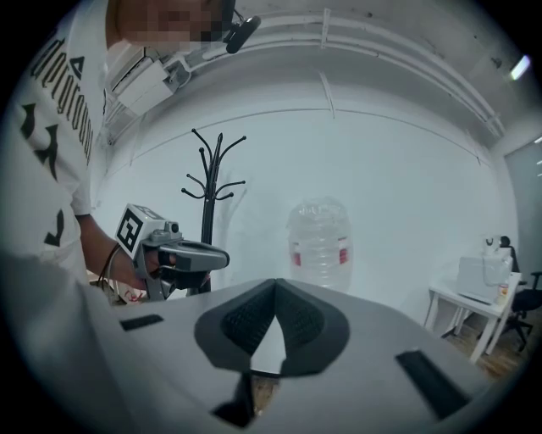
### For this image, determine the depth of the point at (283, 112). Use inches.
34.3

### which is deeper the point at (320, 256) or the point at (236, 161)
point at (236, 161)

### How much extra distance from the camera does the point at (245, 173) have compared with the point at (201, 280)? Use inches.
25.3

### How far away from the viewer does the point at (250, 216) sit? Use inches.
31.7

### i need the depth for the point at (167, 240)
Use inches.
7.4

